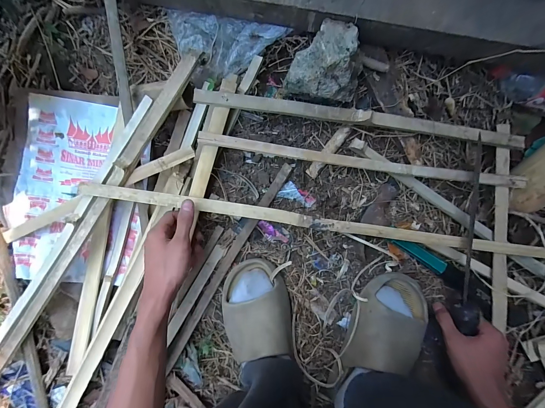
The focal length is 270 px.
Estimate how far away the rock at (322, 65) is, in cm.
39.0
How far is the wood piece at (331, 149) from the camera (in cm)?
44.7
